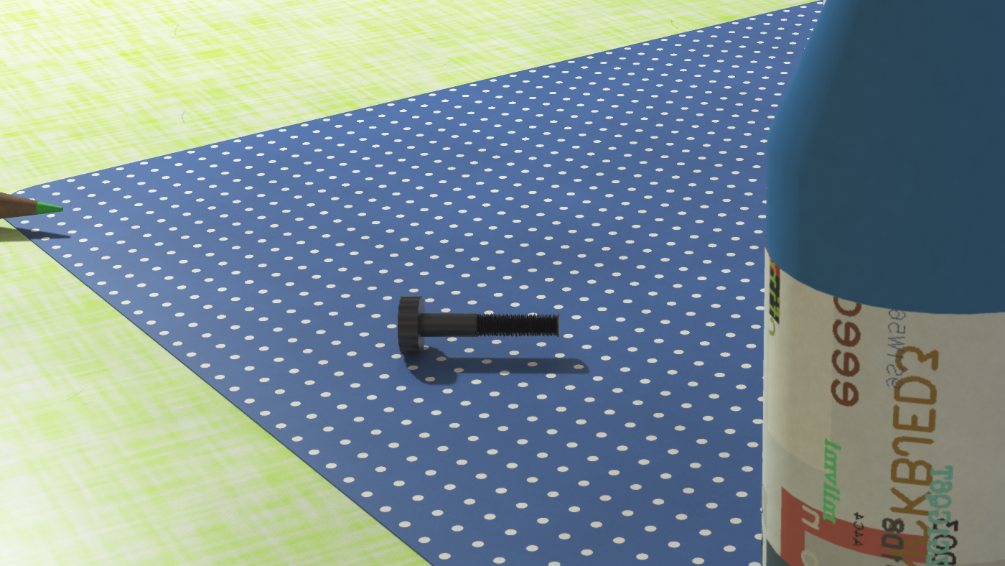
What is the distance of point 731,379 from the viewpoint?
0.501 meters

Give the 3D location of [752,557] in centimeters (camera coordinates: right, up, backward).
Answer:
(5.0, -5.5, -42.6)

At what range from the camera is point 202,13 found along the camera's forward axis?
0.809m

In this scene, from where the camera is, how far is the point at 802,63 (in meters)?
0.307

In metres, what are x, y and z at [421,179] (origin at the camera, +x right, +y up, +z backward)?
(-0.024, 0.031, -0.633)

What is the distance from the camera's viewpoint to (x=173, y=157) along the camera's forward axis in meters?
0.659

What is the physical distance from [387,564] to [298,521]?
0.090 ft

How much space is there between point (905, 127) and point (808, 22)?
1.588 ft

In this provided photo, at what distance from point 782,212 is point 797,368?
0.077ft

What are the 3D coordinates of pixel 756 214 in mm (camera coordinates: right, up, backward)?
(72, 19, -596)

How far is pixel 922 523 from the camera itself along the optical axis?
308 mm

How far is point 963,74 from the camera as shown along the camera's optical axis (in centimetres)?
28.8

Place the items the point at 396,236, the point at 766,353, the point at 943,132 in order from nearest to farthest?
the point at 943,132, the point at 766,353, the point at 396,236

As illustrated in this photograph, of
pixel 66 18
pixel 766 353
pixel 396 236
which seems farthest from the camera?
pixel 66 18

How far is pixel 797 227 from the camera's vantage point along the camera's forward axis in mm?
304

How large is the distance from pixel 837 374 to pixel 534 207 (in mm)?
306

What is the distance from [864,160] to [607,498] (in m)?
0.172

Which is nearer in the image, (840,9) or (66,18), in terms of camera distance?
(840,9)

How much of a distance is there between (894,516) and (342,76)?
447 millimetres

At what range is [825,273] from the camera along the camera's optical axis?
30.2 centimetres

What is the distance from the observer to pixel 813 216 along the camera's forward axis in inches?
11.83

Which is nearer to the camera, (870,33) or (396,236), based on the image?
(870,33)
